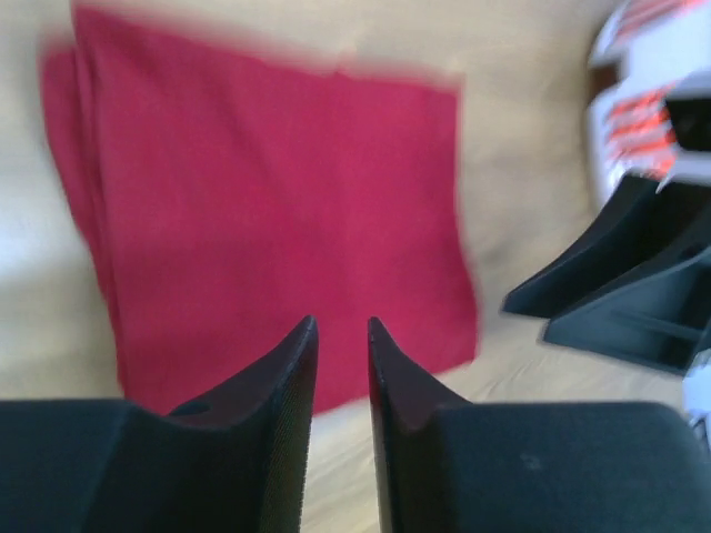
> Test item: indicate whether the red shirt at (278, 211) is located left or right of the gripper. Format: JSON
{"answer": "left"}
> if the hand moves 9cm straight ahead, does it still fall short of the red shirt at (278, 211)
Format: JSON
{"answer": true}
